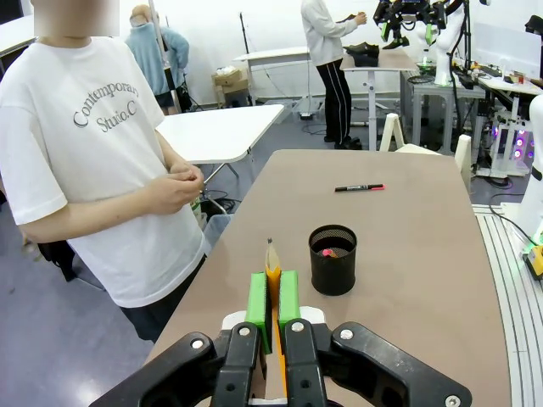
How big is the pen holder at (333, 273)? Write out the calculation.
Physical span ≈ 12.7 cm
Edges: (333, 225), (333, 295)
Span in the image = 295 - 225 = 70 px
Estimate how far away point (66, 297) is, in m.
1.89
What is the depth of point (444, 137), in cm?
225.9
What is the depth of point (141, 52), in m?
2.30
